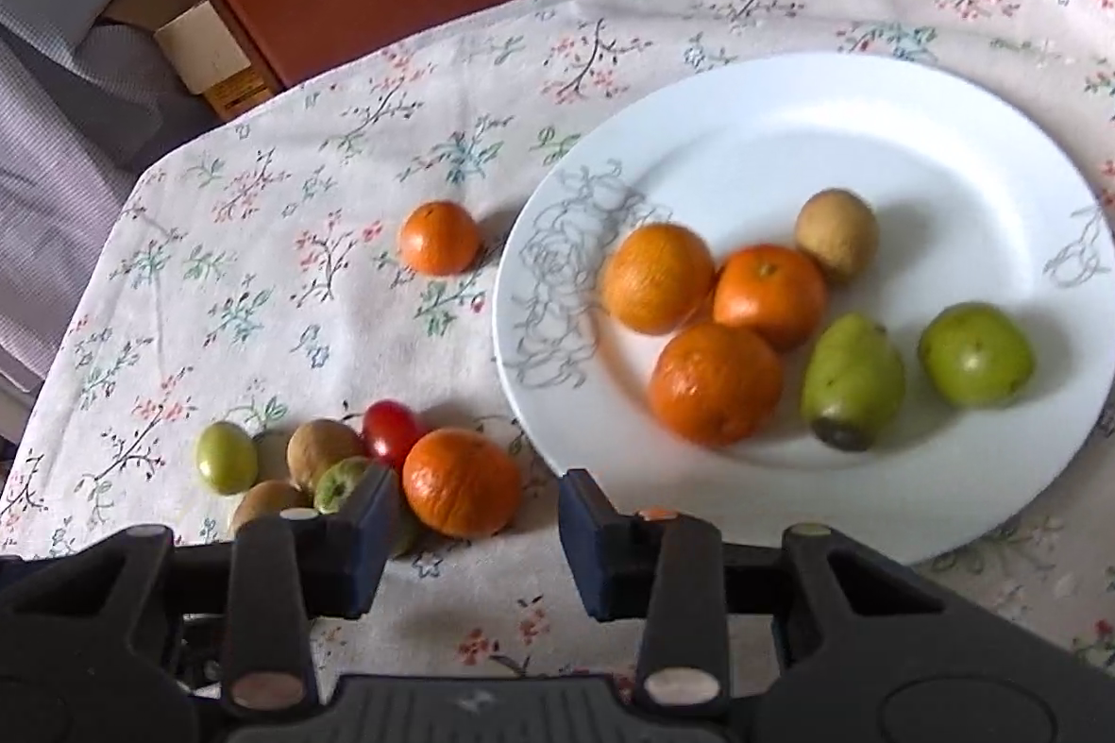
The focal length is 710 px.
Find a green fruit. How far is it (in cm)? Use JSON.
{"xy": [853, 380], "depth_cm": 15.0}
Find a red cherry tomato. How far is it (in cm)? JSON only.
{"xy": [391, 427], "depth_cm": 21.6}
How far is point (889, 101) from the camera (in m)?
0.219
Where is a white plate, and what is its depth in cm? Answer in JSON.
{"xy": [984, 210], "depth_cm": 18.3}
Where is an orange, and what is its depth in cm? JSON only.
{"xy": [717, 380], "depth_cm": 16.4}
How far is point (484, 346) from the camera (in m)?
0.242
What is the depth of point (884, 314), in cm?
18.1
